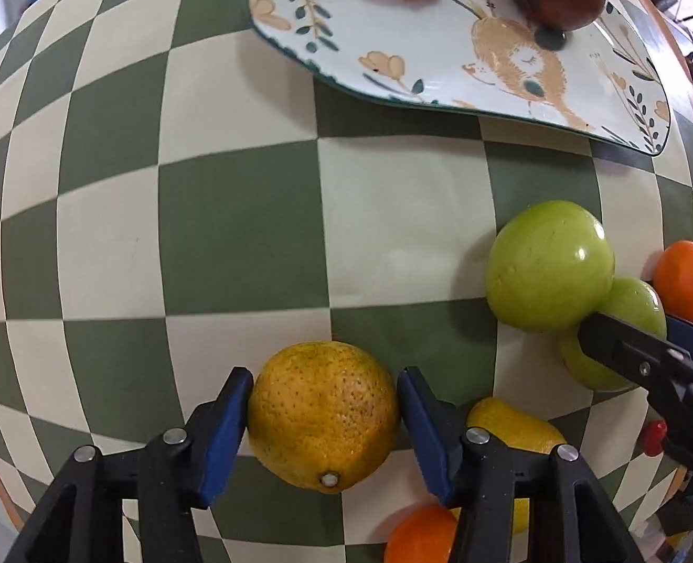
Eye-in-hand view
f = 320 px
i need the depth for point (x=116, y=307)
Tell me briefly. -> Along the camera's viewing axis, point (x=116, y=307) is 13.3 centimetres out.
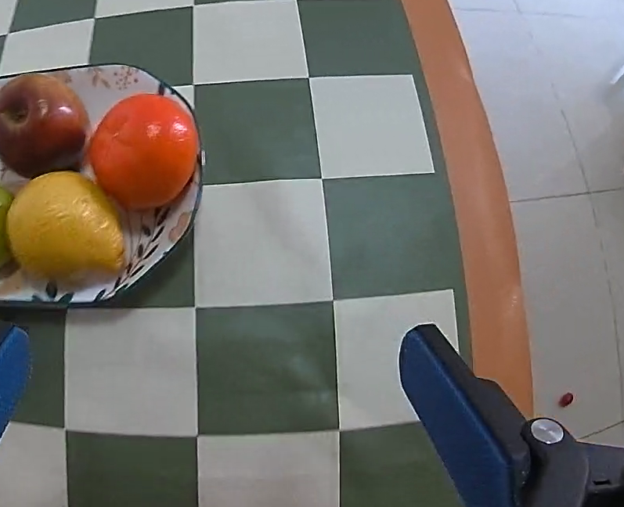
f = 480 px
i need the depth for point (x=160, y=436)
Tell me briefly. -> Along the camera's viewing axis, point (x=160, y=436) is 25.1 centimetres out.
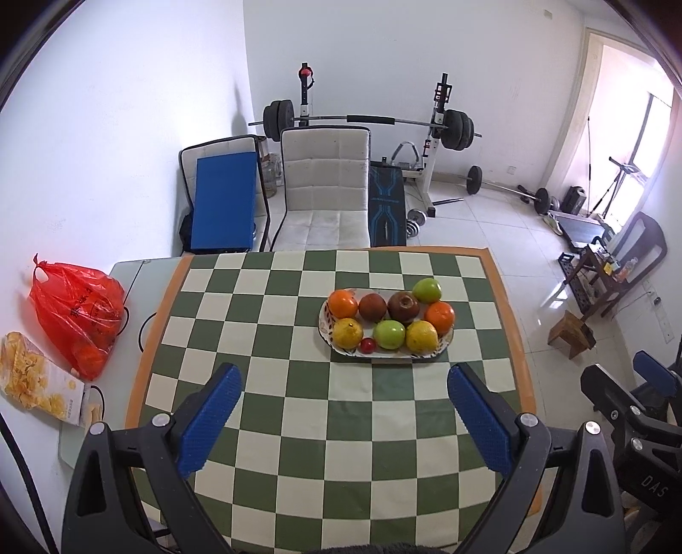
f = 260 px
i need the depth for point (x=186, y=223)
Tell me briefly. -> Along the camera's viewing axis, point (x=186, y=223) is 106.5 centimetres out.
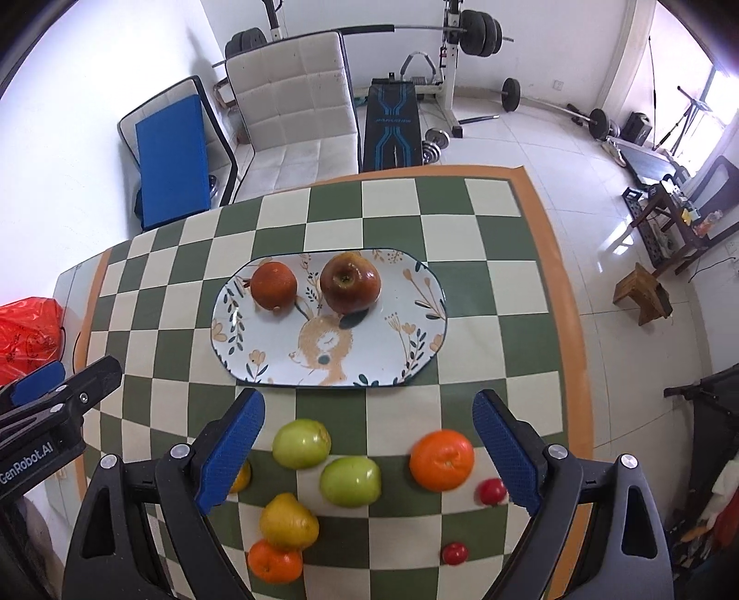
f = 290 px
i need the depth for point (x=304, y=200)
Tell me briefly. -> Along the camera's viewing axis, point (x=304, y=200) is 39.8 centimetres out.
